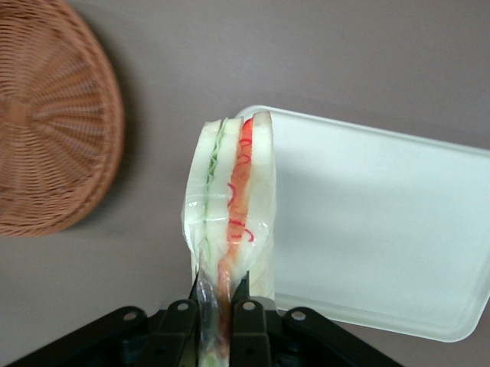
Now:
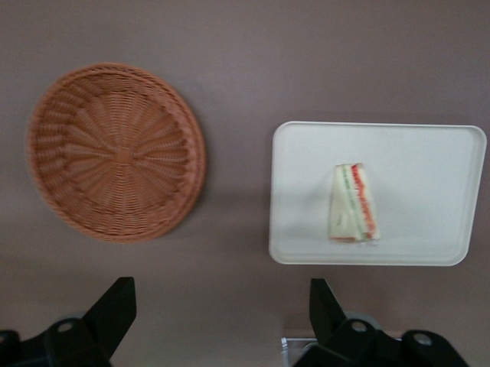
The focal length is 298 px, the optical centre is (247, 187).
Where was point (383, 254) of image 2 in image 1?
[359, 308]
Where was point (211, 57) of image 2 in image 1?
out of view
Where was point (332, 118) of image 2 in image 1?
[322, 112]
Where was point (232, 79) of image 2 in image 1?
[186, 29]
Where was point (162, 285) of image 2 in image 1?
[63, 293]
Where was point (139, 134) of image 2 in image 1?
[44, 87]
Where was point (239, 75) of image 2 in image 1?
[197, 24]
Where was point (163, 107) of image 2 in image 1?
[81, 53]
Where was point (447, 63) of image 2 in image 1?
out of view
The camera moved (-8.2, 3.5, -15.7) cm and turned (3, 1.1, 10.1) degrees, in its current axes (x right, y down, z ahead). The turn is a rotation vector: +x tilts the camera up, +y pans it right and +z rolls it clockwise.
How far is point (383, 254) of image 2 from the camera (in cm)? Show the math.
In image 1: (359, 308)
Lens distortion: small
With the camera's turn undone = (359, 308) rotated by (-3, -1.1, -10.1) degrees = (376, 304)
Disparity in y = 304 - 254 = 50 px
Pixels from centre = 304 - 187 = 117 px
Depth = (focal length * move down - pixels from centre * move ahead) / disparity = (298 * 3.5 - 117 * (-15.7)) / 50 = (1043 - (-1836.9)) / 50 = 2879.9 / 50 = 57.6 cm
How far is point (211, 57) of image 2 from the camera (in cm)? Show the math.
In image 1: out of view, so can't triangulate
Estimated depth ≈ 50.3 cm
